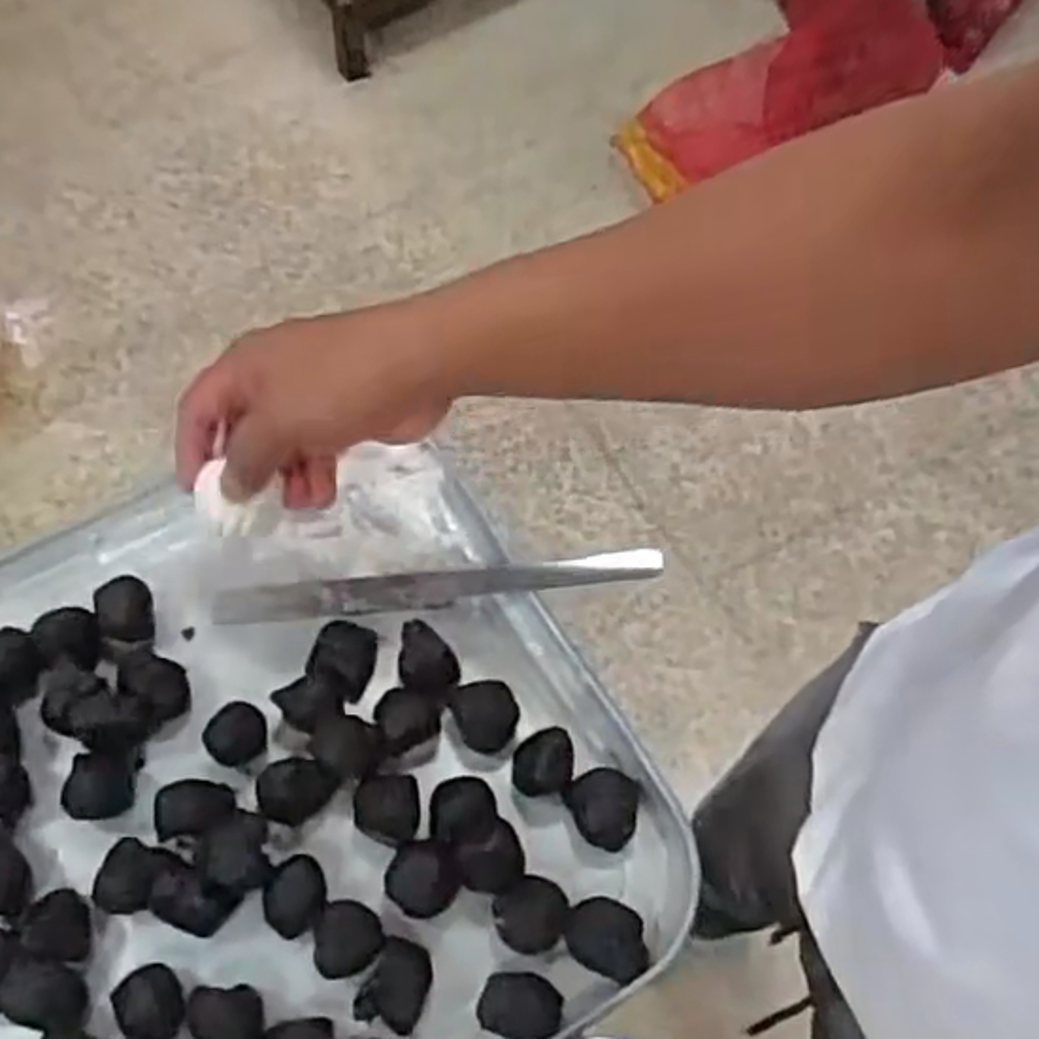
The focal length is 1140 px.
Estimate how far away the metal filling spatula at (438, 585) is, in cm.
60.8
